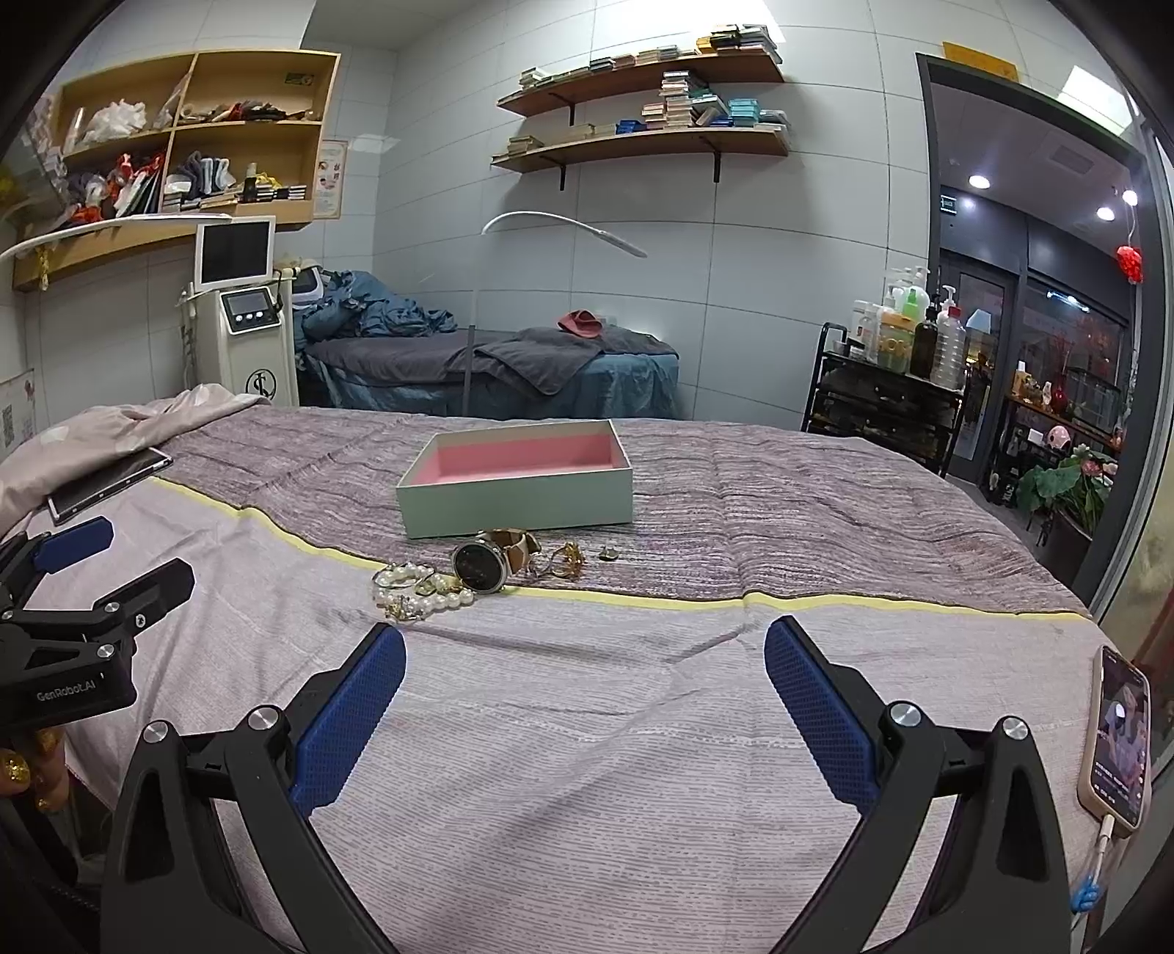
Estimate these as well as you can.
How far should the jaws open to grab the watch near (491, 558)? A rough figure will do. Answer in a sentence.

The watch near (491, 558) is roughly 4 cm across.

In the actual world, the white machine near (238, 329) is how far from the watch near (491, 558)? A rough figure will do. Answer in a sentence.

The actual distance between the white machine near (238, 329) and the watch near (491, 558) is close to 153 cm.

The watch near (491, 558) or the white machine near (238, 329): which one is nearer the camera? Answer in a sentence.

From the camera's viewpoint, the closer of the watch near (491, 558) and the white machine near (238, 329) is the watch.

